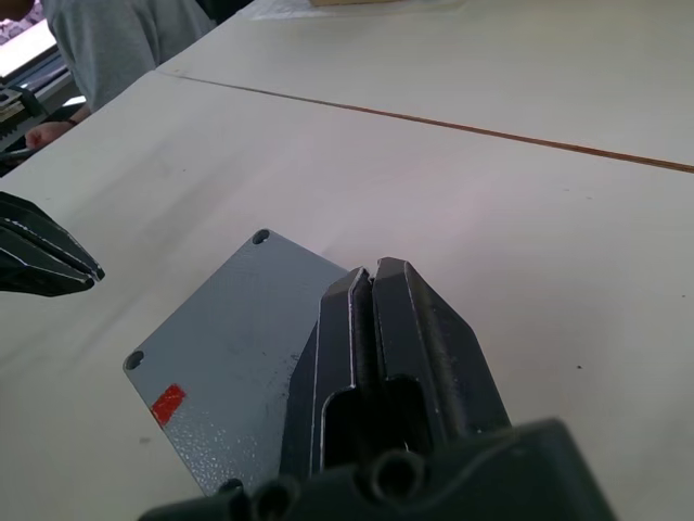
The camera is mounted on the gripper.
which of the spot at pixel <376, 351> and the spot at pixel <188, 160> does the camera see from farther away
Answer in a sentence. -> Of the spot at pixel <376, 351> and the spot at pixel <188, 160>, the one farther from the camera is the spot at pixel <188, 160>.
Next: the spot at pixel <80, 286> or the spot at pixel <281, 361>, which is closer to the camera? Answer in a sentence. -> Between the spot at pixel <80, 286> and the spot at pixel <281, 361>, the lens is nearest to the spot at pixel <281, 361>.
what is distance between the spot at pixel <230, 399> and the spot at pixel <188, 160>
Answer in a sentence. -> Measured in 3D, the distance from the spot at pixel <230, 399> to the spot at pixel <188, 160> is 290mm.
